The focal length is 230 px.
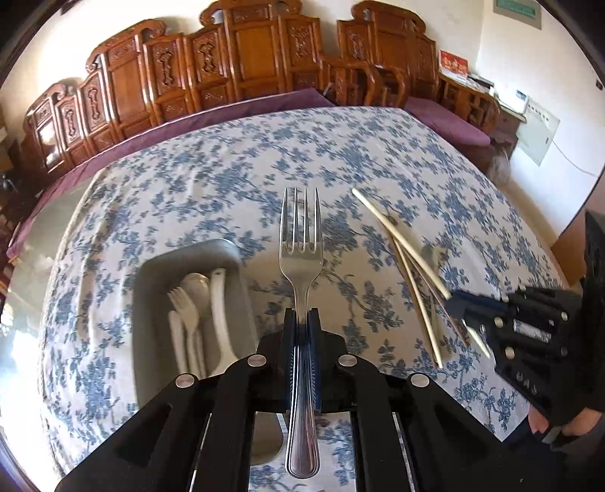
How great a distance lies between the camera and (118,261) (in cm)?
27.5

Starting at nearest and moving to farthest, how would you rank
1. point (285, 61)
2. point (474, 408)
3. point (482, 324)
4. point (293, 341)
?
point (293, 341) < point (482, 324) < point (474, 408) < point (285, 61)

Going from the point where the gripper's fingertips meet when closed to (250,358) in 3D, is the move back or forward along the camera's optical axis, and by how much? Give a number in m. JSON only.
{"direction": "back", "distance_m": 0.051}

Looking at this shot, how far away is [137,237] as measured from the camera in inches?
11.85

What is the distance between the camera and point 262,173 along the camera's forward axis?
1.228 feet

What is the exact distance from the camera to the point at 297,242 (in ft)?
0.514

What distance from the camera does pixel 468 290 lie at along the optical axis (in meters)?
0.242

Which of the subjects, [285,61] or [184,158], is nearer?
[184,158]

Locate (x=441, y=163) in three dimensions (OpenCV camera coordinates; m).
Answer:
(0.301, -0.203, 0.409)

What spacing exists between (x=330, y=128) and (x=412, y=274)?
394 millimetres

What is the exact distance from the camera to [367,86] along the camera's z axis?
0.669 meters

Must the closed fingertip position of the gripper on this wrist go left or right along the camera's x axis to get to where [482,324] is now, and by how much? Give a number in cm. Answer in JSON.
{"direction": "right", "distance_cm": 12.8}

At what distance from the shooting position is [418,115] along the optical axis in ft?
2.565

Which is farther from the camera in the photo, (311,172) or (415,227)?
(311,172)

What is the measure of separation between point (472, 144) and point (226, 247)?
1171 mm

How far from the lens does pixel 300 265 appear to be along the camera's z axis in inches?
5.85

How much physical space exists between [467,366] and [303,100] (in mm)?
1120

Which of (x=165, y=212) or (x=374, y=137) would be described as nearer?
(x=165, y=212)

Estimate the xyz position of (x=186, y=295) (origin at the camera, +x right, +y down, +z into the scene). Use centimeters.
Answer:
(-12.2, 4.0, 22.3)

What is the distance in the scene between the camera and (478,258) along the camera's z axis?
0.269 m

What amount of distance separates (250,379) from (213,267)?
197mm

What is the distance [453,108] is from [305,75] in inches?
36.03

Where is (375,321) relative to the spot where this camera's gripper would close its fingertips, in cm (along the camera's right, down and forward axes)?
(7.6, 3.1, 9.7)

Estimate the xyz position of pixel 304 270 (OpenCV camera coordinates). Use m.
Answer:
(0.001, 0.008, 0.147)

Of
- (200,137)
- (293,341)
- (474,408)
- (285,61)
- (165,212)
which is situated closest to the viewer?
(293,341)

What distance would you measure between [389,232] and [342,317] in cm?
13.7

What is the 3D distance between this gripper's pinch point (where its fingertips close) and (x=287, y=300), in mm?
116
